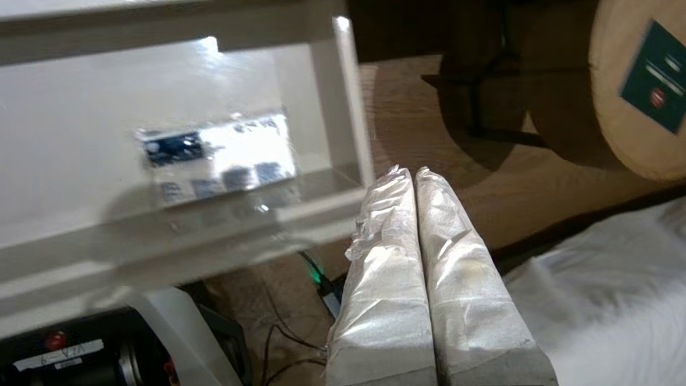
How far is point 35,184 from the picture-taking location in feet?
1.90

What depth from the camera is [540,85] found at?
68.7 cm

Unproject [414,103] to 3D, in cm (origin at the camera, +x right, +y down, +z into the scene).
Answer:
(19.4, -24.1, 114.8)

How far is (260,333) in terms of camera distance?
114.5 cm

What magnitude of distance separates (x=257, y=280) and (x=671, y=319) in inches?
37.16

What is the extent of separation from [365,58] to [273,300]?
671mm

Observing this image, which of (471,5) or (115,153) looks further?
(471,5)

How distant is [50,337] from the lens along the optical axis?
0.76 metres

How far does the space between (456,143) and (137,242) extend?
0.91 m

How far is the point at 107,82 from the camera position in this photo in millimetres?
579

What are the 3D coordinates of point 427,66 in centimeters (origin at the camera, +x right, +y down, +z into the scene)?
(22.9, -33.8, 113.7)

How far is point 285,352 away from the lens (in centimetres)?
117.7

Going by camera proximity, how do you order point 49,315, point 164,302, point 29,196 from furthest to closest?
point 164,302
point 29,196
point 49,315

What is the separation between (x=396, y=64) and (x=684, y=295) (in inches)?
33.24

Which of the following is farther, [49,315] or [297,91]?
[297,91]

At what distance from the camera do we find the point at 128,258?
498mm

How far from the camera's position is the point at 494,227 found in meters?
1.31

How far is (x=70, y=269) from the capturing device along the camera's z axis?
1.549 feet

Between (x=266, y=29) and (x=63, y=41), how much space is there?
24.7cm

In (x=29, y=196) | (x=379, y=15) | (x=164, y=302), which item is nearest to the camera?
(x=29, y=196)

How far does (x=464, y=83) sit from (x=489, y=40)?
0.14 m

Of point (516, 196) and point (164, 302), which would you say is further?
point (516, 196)

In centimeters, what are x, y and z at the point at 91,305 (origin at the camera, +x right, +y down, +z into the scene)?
(-24.2, 10.9, 42.7)
